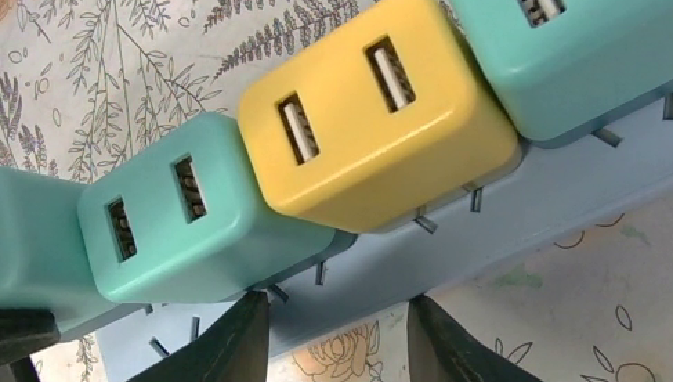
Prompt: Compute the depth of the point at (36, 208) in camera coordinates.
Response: Maybe 4.5 in.

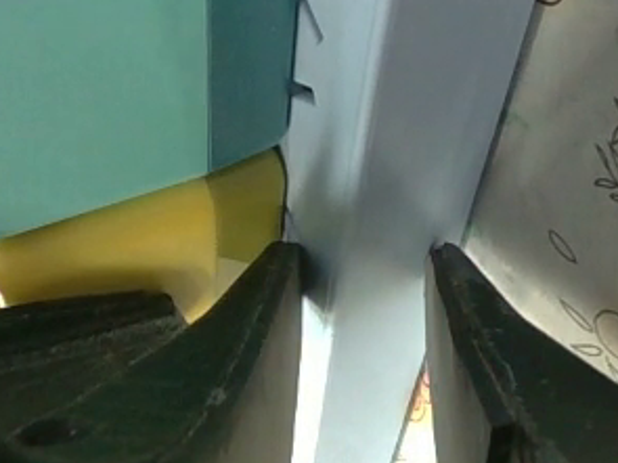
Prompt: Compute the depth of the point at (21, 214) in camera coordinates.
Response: Maybe 4.5 in.

